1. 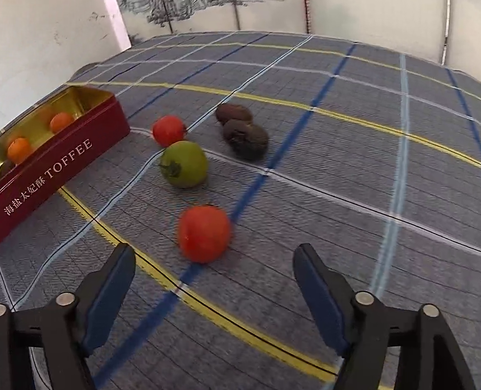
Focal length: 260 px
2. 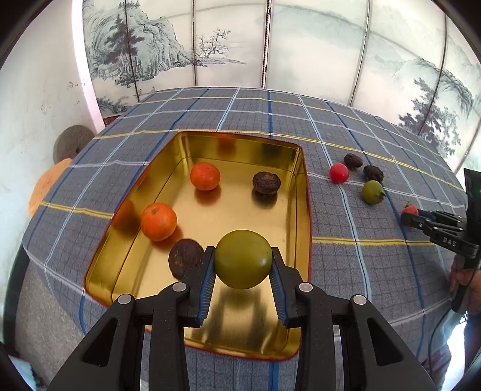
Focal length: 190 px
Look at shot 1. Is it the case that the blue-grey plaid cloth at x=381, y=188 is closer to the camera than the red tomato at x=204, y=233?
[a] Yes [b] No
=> b
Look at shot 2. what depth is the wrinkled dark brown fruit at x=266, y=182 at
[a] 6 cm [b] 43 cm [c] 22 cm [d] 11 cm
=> c
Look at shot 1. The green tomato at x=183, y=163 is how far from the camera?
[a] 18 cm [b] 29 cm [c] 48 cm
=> a
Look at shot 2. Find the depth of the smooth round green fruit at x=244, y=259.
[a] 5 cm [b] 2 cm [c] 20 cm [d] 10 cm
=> d
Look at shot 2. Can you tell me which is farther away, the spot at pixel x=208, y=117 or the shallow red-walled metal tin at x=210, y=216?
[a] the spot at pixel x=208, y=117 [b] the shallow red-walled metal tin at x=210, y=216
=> a
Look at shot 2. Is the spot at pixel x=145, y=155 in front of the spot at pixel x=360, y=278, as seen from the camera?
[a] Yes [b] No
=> b
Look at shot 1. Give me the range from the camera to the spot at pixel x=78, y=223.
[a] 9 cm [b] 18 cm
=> b
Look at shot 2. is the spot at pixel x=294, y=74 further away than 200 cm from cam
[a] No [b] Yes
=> a
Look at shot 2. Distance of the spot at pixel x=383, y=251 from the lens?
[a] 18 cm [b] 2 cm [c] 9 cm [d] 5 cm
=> a
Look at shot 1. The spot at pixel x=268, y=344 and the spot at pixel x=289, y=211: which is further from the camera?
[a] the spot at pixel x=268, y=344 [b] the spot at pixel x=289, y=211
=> b
